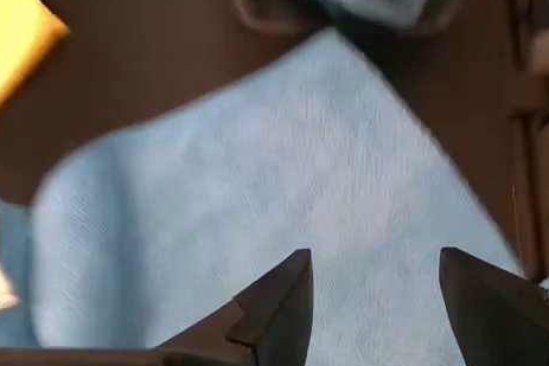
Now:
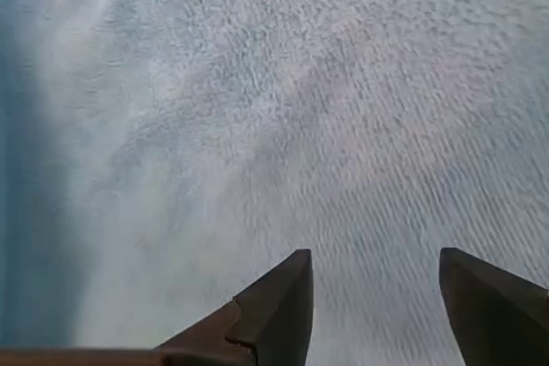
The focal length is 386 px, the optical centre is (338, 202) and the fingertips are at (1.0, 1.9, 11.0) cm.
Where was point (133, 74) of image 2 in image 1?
[196, 186]
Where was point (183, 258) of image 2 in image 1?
[220, 296]
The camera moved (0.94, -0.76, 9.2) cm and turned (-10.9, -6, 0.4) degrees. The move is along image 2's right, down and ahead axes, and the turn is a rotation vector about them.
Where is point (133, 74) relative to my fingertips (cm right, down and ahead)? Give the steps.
Same point in image 1: (196, 186)
Lens distortion: small
Without the rotation = (196, 186) rotated by (10.9, 6, -0.4) degrees = (237, 114)
Shift in x = 237 - 133 = 104 px
Pixels from centre = 237 - 338 = -101 px
Depth = (focal length * move right - pixels from centre * move ahead) / shift = (386 * 0.94 - (-101) * 9.2) / 104 = (362.84 - (-929.2)) / 104 = 1292.04 / 104 = 12.4 cm
Right of the camera = (x - centre x) * depth / focal length = (133 - 338) * 12.4 / 386 = -6.6 cm
Down from the camera = (y - centre y) * depth / focal length = (74 - 202) * 12.4 / 386 = -4.1 cm
Offset = (right, down, depth) - fingertips = (-6.6, -4.1, 12.4) - (1.0, 1.9, 11.0) = (-7.6, -6.0, 1.4) cm
Between the fingers? no
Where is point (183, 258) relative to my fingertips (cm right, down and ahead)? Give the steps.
Same point in image 1: (220, 296)
Lens distortion: small
Without the rotation = (220, 296) rotated by (10.9, 6, -0.4) degrees = (266, 220)
Shift in x = 266 - 183 = 83 px
Pixels from centre = 266 - 338 = -72 px
Depth = (focal length * move right - pixels from centre * move ahead) / shift = (386 * 0.94 - (-72) * 9.2) / 83 = (362.84 - (-662.4)) / 83 = 1025.24 / 83 = 12.4 cm
Right of the camera = (x - centre x) * depth / focal length = (183 - 338) * 12.4 / 386 = -5.0 cm
Down from the camera = (y - centre y) * depth / focal length = (258 - 202) * 12.4 / 386 = 1.8 cm
Offset = (right, down, depth) - fingertips = (-5.0, 1.8, 12.4) - (1.0, 1.9, 11.0) = (-6.0, -0.1, 1.4) cm
Between the fingers? no
